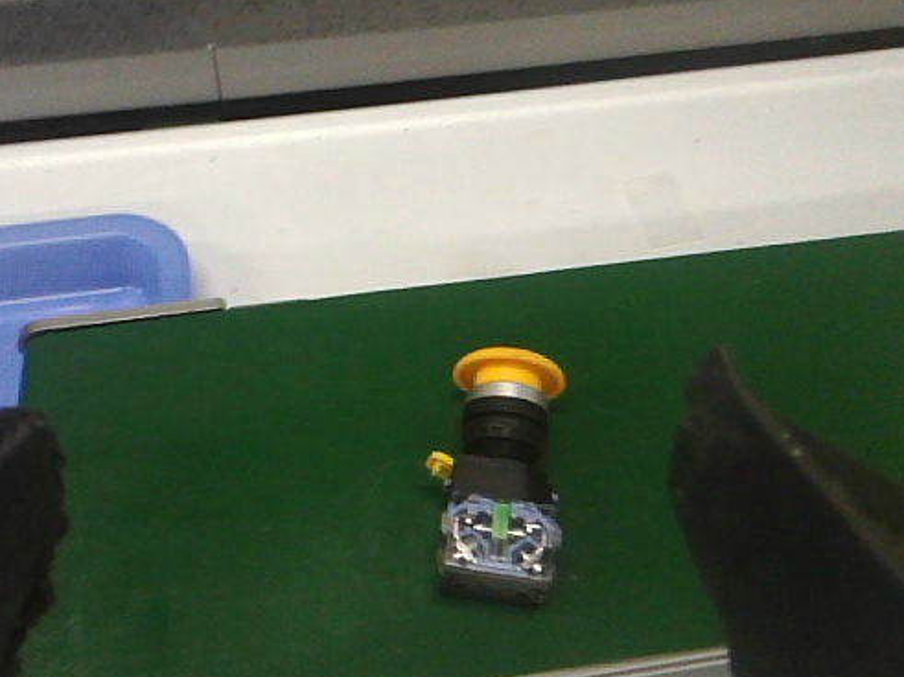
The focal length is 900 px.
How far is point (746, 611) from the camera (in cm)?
9.8
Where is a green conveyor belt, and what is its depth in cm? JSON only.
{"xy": [247, 554], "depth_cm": 29.3}
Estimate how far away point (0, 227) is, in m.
0.42
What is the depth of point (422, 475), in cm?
31.1
